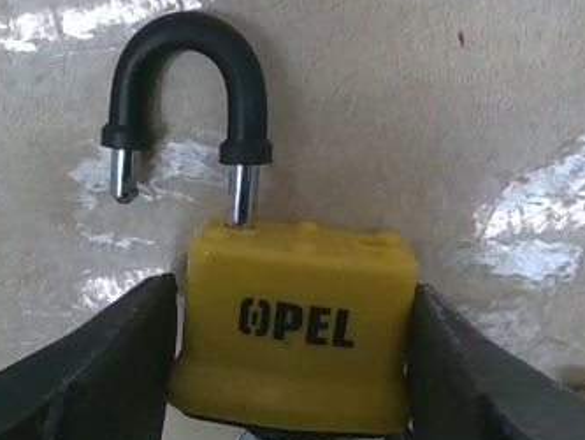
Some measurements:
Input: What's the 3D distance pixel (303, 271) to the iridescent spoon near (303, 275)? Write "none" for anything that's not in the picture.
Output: none
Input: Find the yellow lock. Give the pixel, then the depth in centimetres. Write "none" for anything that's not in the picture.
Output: (296, 322), 13.2cm
